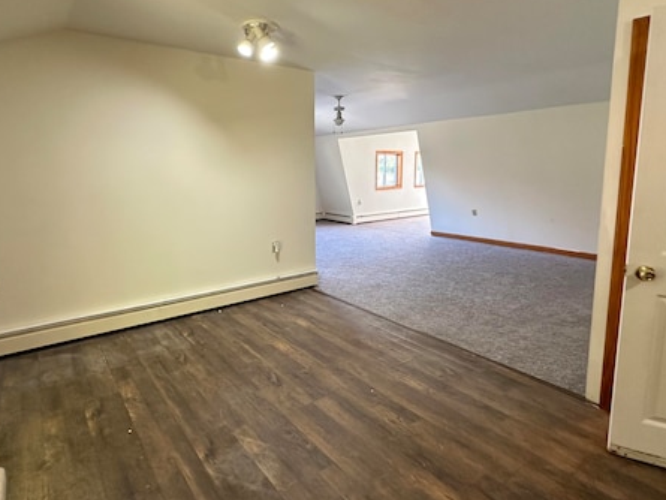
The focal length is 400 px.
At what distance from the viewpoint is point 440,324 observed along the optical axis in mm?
3432

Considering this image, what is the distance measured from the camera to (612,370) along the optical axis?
2286 millimetres

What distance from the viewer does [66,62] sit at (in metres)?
2.57

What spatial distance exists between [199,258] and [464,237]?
17.0 ft

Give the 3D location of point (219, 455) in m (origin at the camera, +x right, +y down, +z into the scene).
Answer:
(-0.54, 0.94, 1.87)

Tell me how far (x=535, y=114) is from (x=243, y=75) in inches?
161

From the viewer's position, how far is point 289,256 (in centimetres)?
410

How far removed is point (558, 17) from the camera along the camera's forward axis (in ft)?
8.43

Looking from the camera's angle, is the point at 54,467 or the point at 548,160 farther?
the point at 548,160

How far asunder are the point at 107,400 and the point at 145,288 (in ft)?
3.77

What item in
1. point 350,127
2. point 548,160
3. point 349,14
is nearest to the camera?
point 349,14

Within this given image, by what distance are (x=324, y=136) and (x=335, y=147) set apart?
33 centimetres

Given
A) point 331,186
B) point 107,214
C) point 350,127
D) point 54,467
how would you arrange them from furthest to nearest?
point 331,186
point 350,127
point 107,214
point 54,467

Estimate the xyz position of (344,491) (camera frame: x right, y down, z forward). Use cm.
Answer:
(3, 97, 172)

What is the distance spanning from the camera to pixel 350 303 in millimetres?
3884

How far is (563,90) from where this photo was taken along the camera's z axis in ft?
14.9

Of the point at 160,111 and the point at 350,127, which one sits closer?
the point at 160,111

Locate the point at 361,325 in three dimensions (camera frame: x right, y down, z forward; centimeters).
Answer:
(21, 60, 337)

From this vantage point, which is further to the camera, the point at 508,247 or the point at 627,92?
the point at 508,247

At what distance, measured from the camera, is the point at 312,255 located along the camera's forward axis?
14.1 ft

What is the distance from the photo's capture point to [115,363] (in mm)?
2648

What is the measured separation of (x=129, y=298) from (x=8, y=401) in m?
1.09

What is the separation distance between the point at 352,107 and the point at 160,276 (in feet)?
12.2
